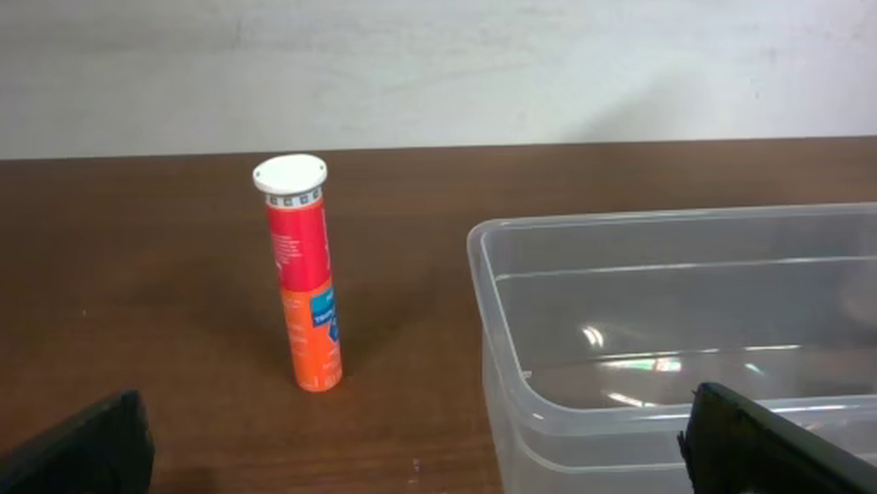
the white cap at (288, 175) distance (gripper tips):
18.8 cm
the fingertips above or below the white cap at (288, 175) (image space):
below
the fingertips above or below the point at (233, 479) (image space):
above
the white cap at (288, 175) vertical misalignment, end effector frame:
2.4 cm down
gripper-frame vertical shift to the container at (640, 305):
11.5 cm down
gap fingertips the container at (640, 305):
26.2 cm
